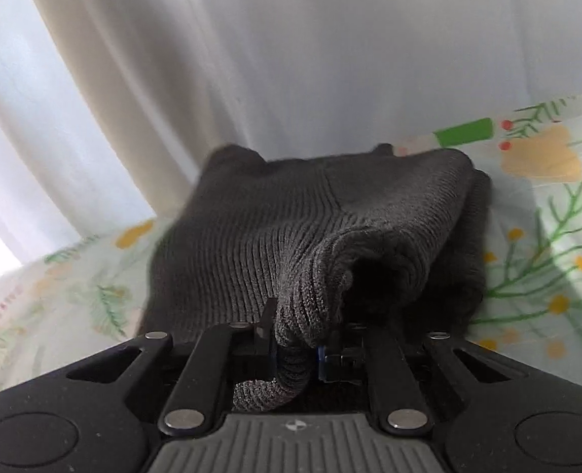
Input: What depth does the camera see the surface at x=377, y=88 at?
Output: 376 millimeters
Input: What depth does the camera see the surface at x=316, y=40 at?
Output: 349 millimeters
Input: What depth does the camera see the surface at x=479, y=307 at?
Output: 159 millimeters
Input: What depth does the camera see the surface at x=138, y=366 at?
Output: 73 millimeters
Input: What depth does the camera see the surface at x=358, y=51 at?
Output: 352 millimeters
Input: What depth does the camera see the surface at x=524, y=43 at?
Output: 313 millimeters
